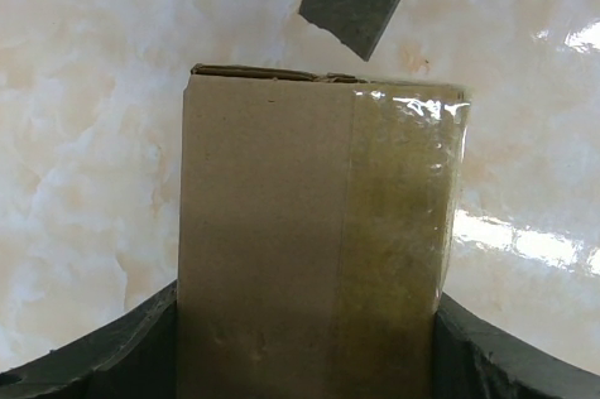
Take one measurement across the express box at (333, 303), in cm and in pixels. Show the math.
Actual size: about 5.9 cm
Endpoints: (178, 290), (435, 312)
Size in the image = sqrt((435 - 178)^2 + (312 - 290)^2) = 258 px
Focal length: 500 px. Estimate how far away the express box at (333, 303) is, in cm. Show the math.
Distance from the camera = focal length * actual size / size in the image = 500 * 5.9 / 258 = 11.4 cm
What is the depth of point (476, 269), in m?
0.208
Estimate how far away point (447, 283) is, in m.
0.210
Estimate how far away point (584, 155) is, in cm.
19.7
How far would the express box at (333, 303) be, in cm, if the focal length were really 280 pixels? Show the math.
Distance from the camera = focal length * actual size / size in the image = 280 * 5.9 / 258 = 6.4 cm
